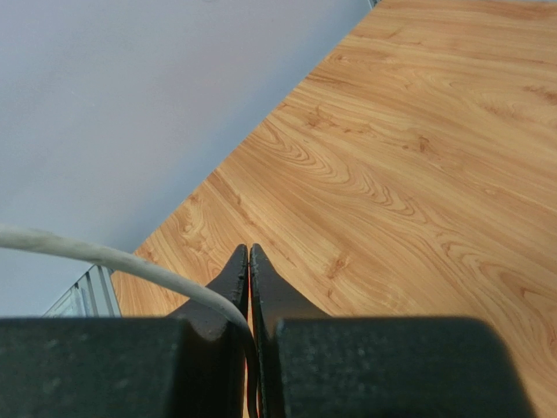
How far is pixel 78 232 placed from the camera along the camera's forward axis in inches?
24.86

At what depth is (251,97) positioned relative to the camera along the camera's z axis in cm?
67.4

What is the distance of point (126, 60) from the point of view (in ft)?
1.79

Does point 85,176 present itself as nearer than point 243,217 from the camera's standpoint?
No

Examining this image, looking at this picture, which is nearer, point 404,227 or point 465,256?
point 465,256

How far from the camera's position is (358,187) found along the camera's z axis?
474 mm

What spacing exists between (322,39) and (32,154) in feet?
1.75

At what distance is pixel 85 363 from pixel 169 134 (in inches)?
25.13

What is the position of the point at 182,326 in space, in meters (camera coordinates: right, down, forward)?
(-0.009, 0.011, 0.036)

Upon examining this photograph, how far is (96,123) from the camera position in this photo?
0.56m

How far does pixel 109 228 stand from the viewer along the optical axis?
657mm

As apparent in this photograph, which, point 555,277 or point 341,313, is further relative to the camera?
point 341,313

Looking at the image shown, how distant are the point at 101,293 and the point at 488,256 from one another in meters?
0.58

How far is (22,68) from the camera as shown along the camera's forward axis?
0.48 m

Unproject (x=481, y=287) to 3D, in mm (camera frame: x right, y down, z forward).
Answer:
(179, 70, 342)

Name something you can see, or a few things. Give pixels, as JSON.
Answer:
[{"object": "white cable", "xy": [61, 248]}]

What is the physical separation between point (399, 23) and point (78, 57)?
496 millimetres

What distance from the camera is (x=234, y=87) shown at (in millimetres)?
650
